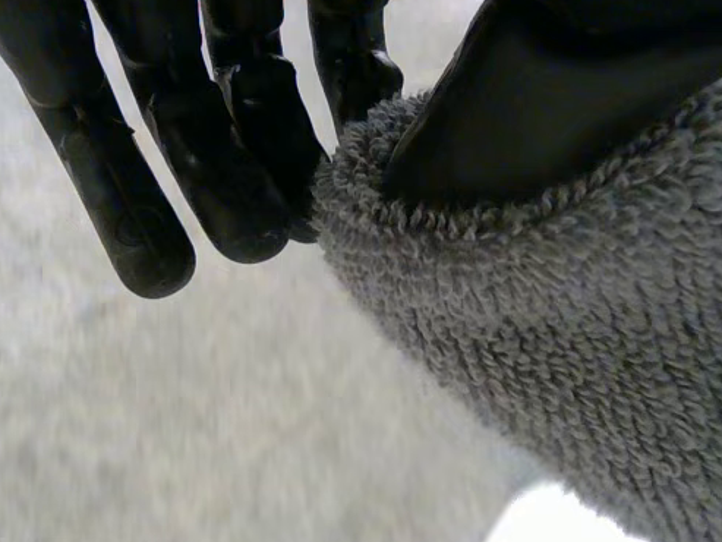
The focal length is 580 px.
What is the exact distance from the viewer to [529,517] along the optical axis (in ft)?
2.576

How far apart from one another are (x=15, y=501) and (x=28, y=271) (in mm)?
263

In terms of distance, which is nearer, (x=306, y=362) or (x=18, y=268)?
(x=18, y=268)

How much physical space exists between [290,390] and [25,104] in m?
0.539

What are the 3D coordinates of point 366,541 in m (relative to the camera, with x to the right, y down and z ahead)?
(0.007, 0.342, 0.718)

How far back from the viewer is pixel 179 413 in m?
0.672

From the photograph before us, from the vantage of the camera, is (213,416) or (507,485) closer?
(213,416)

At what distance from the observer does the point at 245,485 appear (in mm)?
671

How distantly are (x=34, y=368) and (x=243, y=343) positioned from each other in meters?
0.257

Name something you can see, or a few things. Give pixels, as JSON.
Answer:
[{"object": "towel", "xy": [589, 355]}]

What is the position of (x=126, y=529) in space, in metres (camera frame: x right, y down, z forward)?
(-0.247, 0.273, 0.582)

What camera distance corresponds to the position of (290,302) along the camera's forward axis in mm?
840

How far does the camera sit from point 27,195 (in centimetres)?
70.6

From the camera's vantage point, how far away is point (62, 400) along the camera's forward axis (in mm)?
610

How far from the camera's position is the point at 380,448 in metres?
0.797

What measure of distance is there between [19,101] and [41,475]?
511mm

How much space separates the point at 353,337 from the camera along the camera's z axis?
86.9cm

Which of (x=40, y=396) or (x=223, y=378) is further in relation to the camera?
(x=223, y=378)
